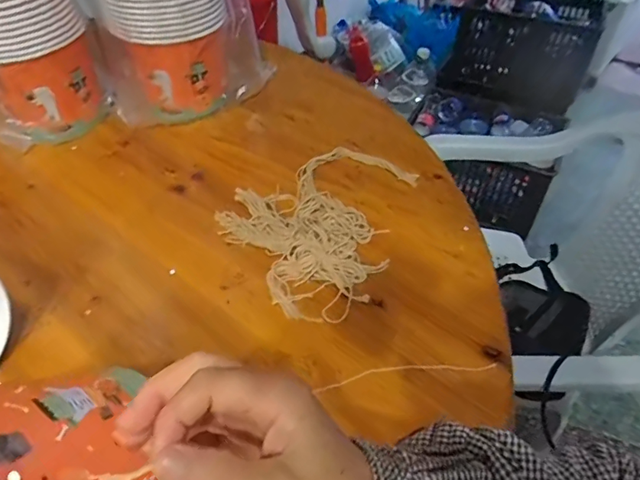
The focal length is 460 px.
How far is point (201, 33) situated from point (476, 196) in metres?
1.171

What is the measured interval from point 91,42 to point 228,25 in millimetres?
196

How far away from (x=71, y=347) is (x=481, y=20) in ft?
4.686

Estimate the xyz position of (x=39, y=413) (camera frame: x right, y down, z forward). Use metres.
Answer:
(-0.142, 0.088, 0.233)

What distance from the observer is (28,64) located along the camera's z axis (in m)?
0.583

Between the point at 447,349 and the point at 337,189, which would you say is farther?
the point at 337,189

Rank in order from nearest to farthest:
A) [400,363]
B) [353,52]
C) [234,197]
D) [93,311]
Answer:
1. [400,363]
2. [93,311]
3. [234,197]
4. [353,52]

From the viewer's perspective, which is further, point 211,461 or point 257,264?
point 257,264

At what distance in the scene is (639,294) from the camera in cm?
76.3

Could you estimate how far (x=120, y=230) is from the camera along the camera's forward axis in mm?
544

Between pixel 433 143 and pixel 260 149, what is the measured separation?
0.457 m

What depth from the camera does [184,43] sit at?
0.606 metres

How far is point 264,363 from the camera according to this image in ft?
1.412

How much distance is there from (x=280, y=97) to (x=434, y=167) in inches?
10.89

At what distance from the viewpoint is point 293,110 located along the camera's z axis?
2.317 ft

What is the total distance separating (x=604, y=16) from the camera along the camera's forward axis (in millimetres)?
1323

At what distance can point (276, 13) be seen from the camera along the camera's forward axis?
1.446m

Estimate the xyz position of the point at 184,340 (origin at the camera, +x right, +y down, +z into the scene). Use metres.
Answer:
(-0.132, 0.098, 0.446)

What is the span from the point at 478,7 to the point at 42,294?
1382 millimetres

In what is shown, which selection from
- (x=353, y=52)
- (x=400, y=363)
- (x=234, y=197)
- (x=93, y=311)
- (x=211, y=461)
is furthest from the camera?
(x=353, y=52)

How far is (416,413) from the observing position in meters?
0.400

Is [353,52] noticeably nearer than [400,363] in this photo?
No

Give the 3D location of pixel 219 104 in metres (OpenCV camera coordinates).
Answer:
(-0.154, -0.206, 0.703)
